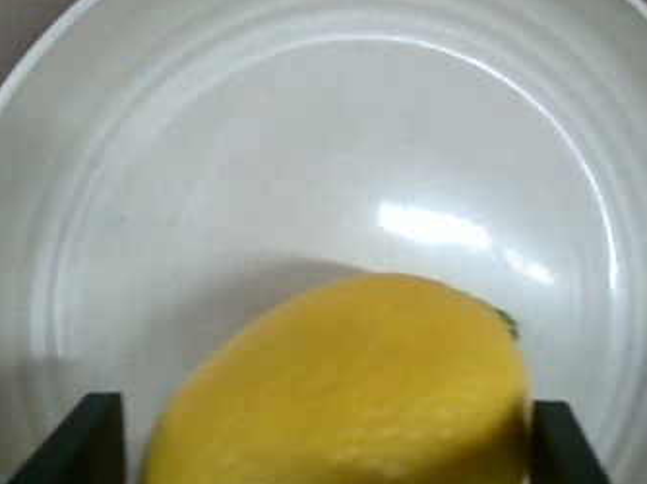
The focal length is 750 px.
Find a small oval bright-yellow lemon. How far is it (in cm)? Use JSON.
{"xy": [339, 446], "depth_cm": 12.7}
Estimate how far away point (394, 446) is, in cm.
12.8
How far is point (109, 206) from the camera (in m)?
0.173
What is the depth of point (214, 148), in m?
0.181
